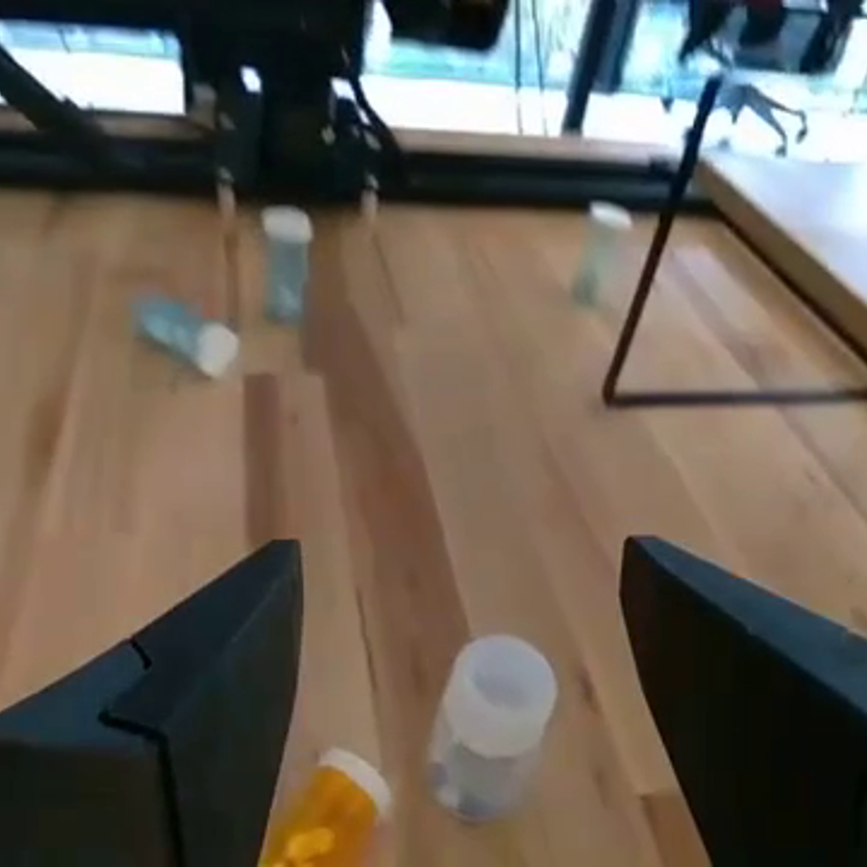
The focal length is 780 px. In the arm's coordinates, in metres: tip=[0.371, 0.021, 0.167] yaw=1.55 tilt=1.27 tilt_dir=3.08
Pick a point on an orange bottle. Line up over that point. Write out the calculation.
Orange bottle: pixel (316, 810)
Spot straight below the gripper: below the image
Error right in the image: about -0.019 m
Error up in the image: about 0.044 m
Image right, in the arm's axes = (cos(yaw), sin(yaw)) = (cos(1.55), sin(1.55)) = (0.021, 1.000)
Image up, in the arm's axes = (-sin(yaw), cos(yaw)) = (-1.000, 0.021)
Move = error right * image right + error up * image up = -0.019 * (0.021, 1.000) + 0.044 * (-1.000, 0.021) = (-0.044, -0.018) m
Target = tip + move = (0.371, 0.021) + (-0.044, -0.018) = (0.327, 0.003) m
Distance to move = sqrt((-0.044)^2 + (-0.018)^2) = 0.048 m
Lined up to begin with (within 0.02 m)? 0.048 >= 0.02, so no
